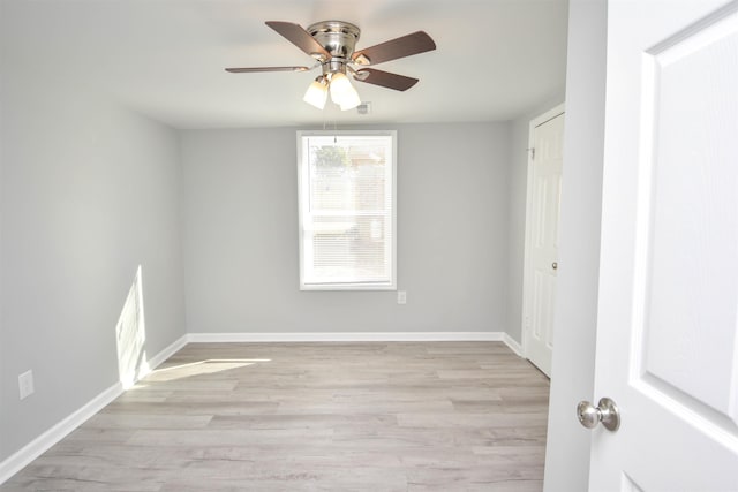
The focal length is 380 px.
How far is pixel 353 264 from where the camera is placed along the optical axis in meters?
3.90

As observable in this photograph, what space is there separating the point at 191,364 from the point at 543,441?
2852 millimetres

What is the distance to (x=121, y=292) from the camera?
287 cm

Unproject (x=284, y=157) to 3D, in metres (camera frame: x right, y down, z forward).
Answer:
(-0.85, -0.89, 3.81)

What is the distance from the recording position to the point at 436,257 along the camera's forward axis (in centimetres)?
388

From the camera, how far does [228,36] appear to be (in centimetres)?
181

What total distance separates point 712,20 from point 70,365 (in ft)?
10.4

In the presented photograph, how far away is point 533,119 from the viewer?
127 inches

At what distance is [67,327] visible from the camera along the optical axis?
235cm

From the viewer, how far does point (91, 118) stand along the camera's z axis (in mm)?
2559

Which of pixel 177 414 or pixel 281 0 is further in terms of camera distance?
pixel 177 414

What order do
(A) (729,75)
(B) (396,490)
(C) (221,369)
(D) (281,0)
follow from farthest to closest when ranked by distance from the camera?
1. (C) (221,369)
2. (B) (396,490)
3. (D) (281,0)
4. (A) (729,75)

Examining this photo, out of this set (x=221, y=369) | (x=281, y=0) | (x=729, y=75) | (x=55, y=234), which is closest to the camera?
(x=729, y=75)

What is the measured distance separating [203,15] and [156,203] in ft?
7.21

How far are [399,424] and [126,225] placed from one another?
249cm

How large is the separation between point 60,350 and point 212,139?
227 centimetres

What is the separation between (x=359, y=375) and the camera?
10.3ft

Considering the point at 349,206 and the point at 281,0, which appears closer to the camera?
the point at 281,0

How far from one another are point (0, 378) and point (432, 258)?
3.23 m

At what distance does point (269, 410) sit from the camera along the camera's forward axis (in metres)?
2.59

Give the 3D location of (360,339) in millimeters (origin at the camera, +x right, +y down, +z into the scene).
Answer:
(-90, 967, 3945)

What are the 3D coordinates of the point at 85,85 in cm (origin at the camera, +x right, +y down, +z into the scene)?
(-182, -103, 245)
